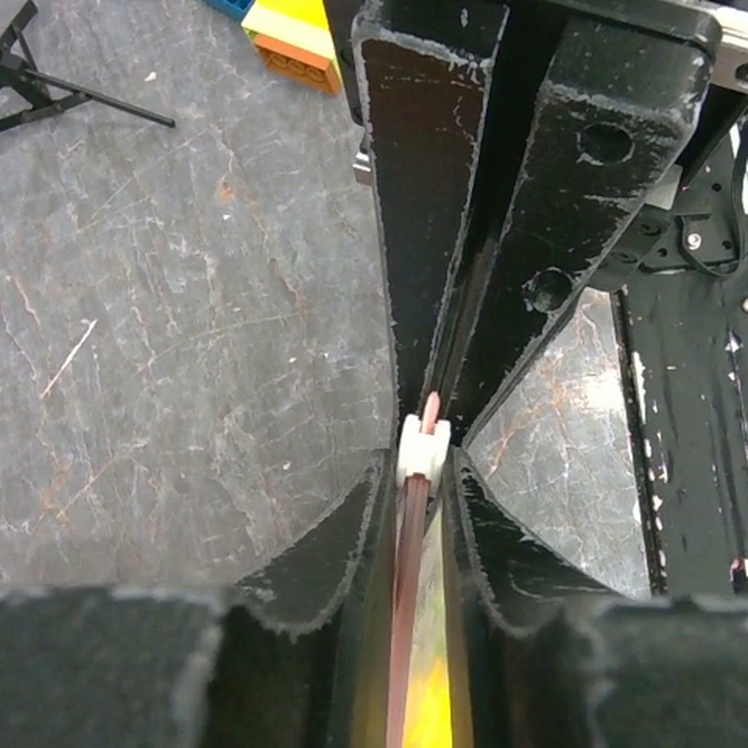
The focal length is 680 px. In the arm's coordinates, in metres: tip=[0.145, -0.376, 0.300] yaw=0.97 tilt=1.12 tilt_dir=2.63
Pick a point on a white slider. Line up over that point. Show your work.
White slider: at (426, 449)
Going straight down, the gripper lands at: (506, 504)
Offset right in the picture ≈ 0.003 m
Offset up in the picture ≈ 0.002 m
Picture right, in the arm's axes = (cos(yaw), sin(yaw)) = (cos(0.97), sin(0.97)) = (0.565, 0.825)
Picture up, in the arm's axes = (-sin(yaw), cos(yaw)) = (-0.825, 0.565)
Move = offset right × picture right + offset up × picture up = 0.003 × (0.565, 0.825) + 0.002 × (-0.825, 0.565) = (0.000, 0.004) m
Target = tip + move = (0.145, -0.376) + (0.000, 0.004) = (0.145, -0.372) m
Distance to move = √(0.000² + 0.004²) = 0.004 m
Lined up to begin with (within 0.02 m)? 0.004 < 0.02, so yes
